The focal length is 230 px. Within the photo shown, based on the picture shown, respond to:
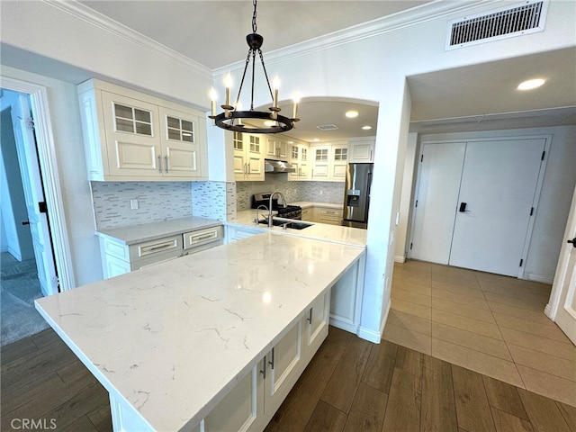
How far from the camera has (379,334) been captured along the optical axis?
7.04 feet

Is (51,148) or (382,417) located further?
(51,148)

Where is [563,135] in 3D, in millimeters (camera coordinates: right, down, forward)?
(3836, -1120, 3207)

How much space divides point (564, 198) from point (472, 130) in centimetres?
153

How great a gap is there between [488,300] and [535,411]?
1695mm

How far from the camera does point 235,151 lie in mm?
3289

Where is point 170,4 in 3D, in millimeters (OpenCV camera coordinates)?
(-814, -1463, 1599)

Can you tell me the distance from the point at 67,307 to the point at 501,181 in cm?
514

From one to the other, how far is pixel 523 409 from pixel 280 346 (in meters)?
1.72

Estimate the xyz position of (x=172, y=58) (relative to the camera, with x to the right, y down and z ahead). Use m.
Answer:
(-1.14, -1.56, 2.27)

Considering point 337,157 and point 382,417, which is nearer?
point 382,417

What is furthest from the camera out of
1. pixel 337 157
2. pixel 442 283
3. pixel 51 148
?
pixel 337 157

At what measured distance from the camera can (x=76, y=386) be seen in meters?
1.63

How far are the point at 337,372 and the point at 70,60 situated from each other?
3.10 m

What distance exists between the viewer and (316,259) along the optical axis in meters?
1.69

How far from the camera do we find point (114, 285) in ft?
4.08

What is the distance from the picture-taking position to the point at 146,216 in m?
2.74

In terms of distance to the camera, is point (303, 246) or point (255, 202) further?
point (255, 202)

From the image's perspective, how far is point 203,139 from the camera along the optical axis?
2.89 metres

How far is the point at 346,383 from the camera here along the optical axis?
171 cm

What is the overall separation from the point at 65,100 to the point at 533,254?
6149 mm

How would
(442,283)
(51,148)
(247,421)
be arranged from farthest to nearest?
(442,283) > (51,148) > (247,421)

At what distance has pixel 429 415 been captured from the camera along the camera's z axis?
1.50 metres
